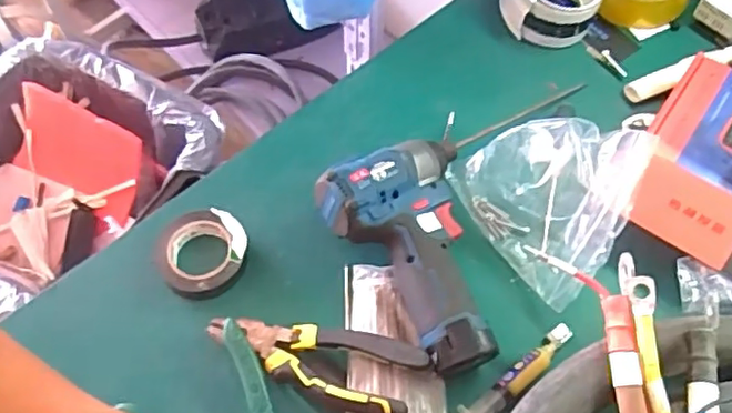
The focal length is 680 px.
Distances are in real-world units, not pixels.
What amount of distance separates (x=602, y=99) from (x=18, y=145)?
3.039 feet

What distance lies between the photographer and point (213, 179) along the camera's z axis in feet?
2.01

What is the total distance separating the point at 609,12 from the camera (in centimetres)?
71.2

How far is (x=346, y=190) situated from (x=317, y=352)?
0.12 m

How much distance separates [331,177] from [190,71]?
1225mm

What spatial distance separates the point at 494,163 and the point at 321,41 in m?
1.14

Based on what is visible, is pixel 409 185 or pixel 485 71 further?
pixel 485 71

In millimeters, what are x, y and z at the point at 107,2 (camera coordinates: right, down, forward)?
(-727, -571, 1916)

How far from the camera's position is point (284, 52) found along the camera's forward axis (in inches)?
65.22

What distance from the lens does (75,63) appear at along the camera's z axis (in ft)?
3.64

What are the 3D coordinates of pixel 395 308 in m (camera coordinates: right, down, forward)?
(0.023, 0.080, 0.535)

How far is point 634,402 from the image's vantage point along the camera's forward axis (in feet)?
1.42

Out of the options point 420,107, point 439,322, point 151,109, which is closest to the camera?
point 439,322

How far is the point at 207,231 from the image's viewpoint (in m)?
0.58

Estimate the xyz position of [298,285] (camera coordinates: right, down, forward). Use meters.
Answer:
(-0.055, 0.066, 0.565)

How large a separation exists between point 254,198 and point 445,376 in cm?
22.6

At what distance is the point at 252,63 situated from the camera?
152.2 centimetres

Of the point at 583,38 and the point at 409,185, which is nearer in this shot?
the point at 409,185

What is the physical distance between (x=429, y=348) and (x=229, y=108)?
1.17 m

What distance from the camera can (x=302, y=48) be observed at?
1633 mm

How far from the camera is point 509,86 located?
67.8 centimetres

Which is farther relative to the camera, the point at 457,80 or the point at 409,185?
the point at 457,80

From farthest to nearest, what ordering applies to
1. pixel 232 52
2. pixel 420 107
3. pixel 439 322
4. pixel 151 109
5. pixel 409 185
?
pixel 232 52, pixel 151 109, pixel 420 107, pixel 409 185, pixel 439 322
